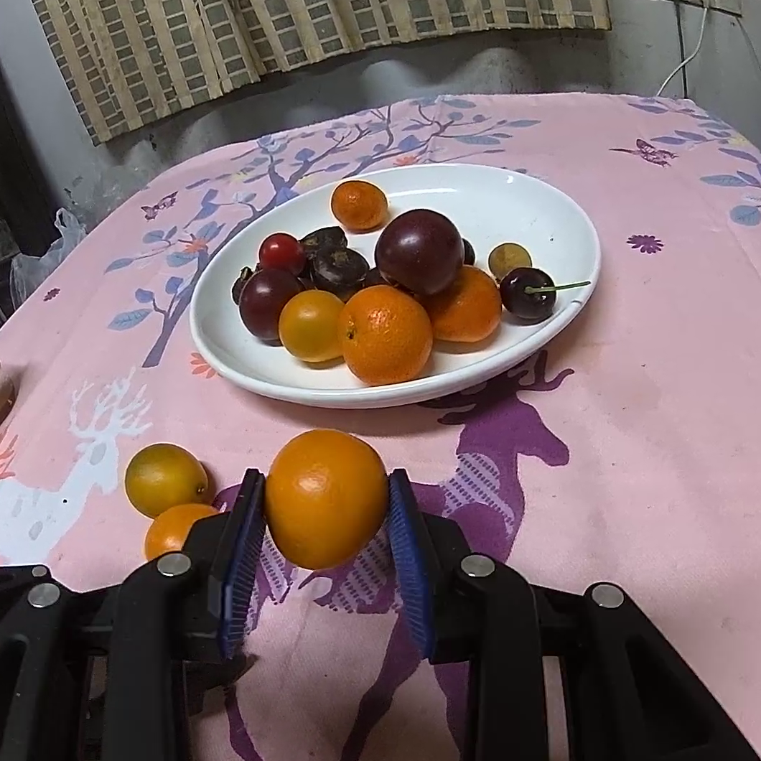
Input: How wide is the orange at (326, 485), for grasping purposes in cm? A rough figure will do.
Output: about 3 cm
Input: I'd like the distance from the camera to the yellow-green fruit at (163, 476). Give it in cm. A rough figure will do.
Output: about 19 cm
Input: Which one is deeper in the image, the white plate at (494, 207) or the orange at (326, 485)?
Output: the white plate
